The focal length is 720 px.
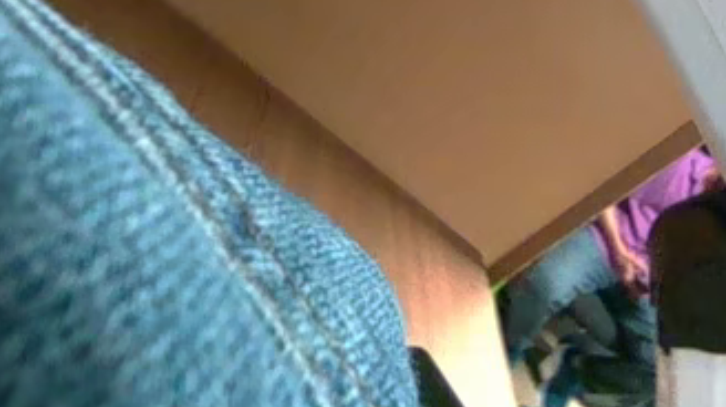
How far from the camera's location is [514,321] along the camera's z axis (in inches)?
92.43

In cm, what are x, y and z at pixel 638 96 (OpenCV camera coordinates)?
(34.6, -13.6, 89.9)

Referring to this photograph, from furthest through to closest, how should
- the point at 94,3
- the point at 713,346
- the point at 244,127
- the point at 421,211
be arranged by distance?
1. the point at 421,211
2. the point at 244,127
3. the point at 94,3
4. the point at 713,346

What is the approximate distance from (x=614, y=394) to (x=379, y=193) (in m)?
1.86

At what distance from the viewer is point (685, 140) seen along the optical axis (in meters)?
0.93

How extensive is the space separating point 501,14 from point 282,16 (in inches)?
10.30

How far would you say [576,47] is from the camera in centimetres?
86.4

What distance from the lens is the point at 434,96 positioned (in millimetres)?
900

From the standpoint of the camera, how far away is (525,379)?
7.947ft

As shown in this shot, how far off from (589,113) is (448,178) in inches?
7.84

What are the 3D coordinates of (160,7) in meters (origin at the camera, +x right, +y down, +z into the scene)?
(-0.226, -0.219, 0.781)

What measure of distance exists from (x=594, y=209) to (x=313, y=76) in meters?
0.42

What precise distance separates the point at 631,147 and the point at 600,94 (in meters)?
0.09

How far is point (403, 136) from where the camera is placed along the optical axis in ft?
3.06

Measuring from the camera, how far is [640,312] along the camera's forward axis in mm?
2427

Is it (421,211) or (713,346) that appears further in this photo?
(421,211)

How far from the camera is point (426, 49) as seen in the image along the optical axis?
867 millimetres

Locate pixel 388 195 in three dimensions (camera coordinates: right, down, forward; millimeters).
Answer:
(32, -12, 930)

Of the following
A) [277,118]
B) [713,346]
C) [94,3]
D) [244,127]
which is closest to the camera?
[713,346]

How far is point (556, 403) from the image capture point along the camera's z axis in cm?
244.6

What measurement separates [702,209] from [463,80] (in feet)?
1.58

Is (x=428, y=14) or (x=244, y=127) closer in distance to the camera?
(x=244, y=127)
